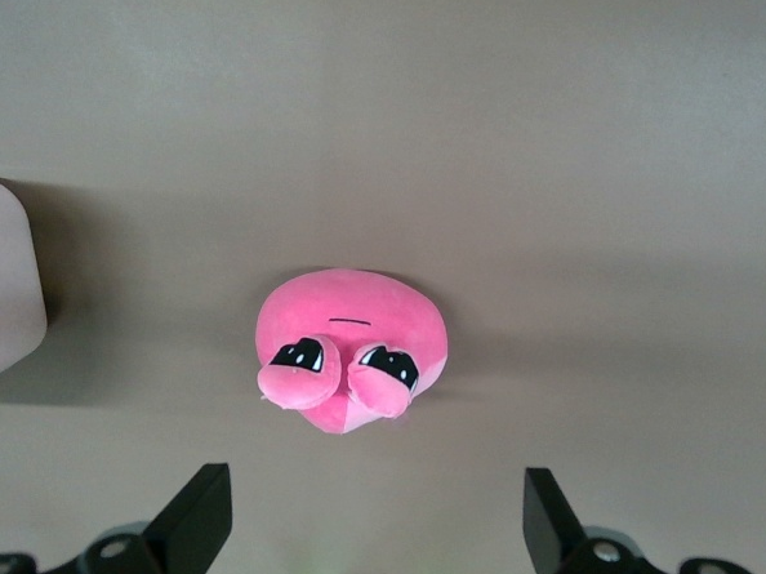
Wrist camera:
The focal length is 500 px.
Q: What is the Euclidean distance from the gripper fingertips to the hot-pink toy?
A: 241mm.
